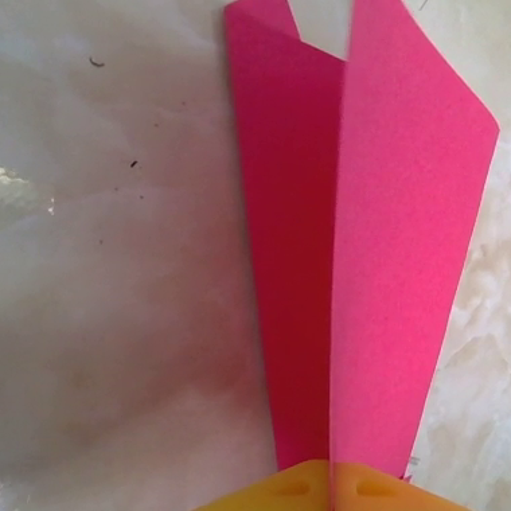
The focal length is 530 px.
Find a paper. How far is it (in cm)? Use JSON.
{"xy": [367, 149], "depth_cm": 12.7}
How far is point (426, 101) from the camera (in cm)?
13.9
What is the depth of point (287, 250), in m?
0.116
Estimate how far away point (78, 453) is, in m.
0.100
